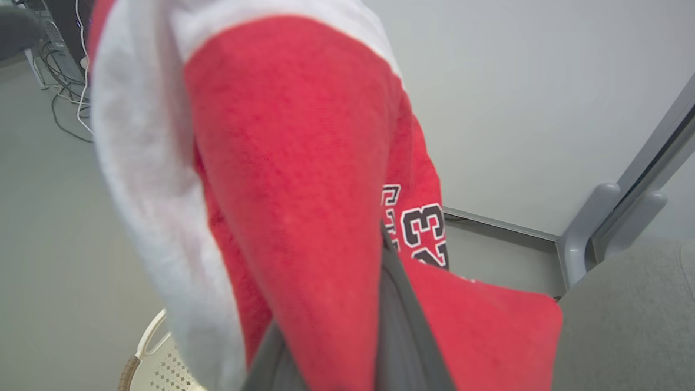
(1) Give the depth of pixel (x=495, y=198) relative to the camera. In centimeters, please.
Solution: 62.0 centimeters
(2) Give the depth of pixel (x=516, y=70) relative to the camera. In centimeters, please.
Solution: 45.4 centimeters
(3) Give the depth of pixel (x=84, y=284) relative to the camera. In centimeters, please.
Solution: 60.8 centimeters
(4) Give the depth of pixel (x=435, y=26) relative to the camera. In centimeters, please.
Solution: 45.9 centimeters
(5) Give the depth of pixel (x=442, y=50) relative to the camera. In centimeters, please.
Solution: 47.8 centimeters
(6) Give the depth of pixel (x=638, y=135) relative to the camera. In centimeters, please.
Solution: 44.2 centimeters
